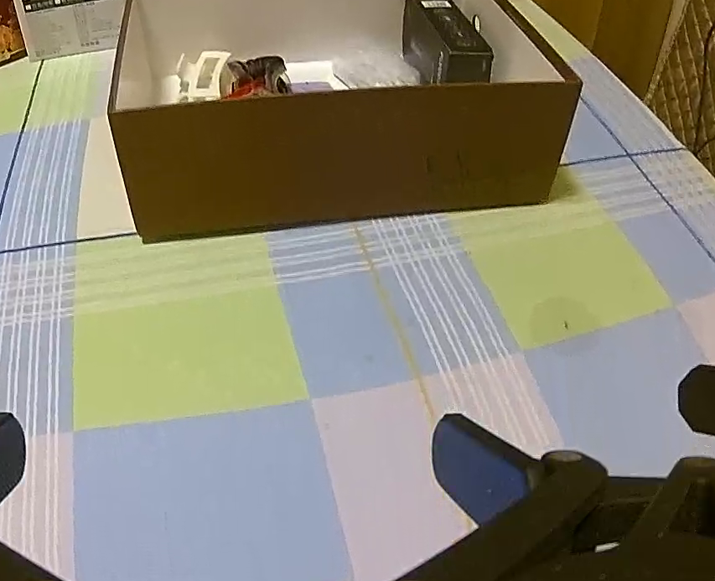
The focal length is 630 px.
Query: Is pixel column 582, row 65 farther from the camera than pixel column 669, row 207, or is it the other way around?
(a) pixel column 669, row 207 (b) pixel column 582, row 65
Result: (b)
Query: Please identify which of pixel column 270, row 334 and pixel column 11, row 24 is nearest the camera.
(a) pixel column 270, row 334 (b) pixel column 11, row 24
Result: (a)
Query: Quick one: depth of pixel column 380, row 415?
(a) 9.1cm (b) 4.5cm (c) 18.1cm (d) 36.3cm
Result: (d)
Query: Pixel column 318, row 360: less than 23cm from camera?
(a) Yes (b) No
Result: (b)
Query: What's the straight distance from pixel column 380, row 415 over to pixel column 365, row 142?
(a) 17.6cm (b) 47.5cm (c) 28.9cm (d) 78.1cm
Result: (a)
